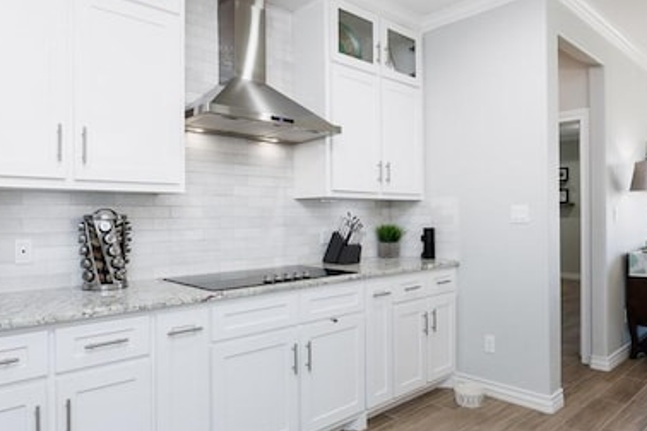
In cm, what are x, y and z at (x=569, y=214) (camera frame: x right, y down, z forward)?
(421, -2, 831)

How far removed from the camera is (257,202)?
305cm

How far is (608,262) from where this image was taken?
391 centimetres

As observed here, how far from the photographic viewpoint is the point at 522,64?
3.11 metres

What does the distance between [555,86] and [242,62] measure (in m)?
1.99

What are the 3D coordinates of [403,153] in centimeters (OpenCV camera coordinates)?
(58, -45, 351)

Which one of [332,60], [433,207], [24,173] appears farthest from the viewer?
[433,207]

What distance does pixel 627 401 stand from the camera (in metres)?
3.26

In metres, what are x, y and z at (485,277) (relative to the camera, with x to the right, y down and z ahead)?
(1.11, 0.43, 3.34)

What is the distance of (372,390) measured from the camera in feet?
9.41

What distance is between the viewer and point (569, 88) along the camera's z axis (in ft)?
13.7

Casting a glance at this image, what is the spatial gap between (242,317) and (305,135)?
4.16ft

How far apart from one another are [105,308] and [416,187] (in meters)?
2.40

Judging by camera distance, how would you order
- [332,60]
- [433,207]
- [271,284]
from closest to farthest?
[271,284] → [332,60] → [433,207]

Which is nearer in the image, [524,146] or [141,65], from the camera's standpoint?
[141,65]

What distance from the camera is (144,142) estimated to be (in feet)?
7.25

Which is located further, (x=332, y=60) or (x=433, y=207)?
(x=433, y=207)

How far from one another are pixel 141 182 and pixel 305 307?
3.29ft

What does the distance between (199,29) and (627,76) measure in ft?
12.2

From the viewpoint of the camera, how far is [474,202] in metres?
3.38

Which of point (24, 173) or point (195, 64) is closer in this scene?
point (24, 173)

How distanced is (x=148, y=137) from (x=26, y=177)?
518 millimetres

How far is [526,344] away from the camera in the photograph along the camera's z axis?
313 centimetres
